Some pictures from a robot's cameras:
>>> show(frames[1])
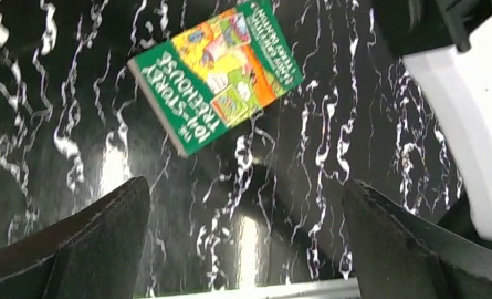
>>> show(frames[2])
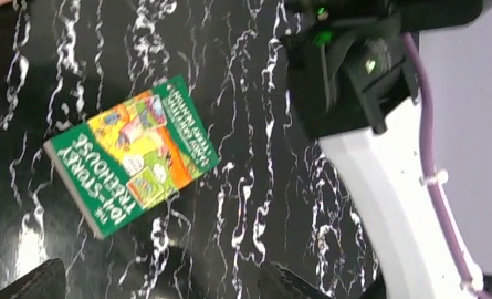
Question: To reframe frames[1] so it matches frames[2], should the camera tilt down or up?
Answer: up

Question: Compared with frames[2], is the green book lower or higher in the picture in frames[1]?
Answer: higher

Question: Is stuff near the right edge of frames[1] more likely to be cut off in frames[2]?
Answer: no

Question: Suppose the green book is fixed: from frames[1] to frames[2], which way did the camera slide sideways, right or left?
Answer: right

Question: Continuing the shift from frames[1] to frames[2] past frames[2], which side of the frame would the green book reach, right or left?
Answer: left

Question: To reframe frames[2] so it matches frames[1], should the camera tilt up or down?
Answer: down

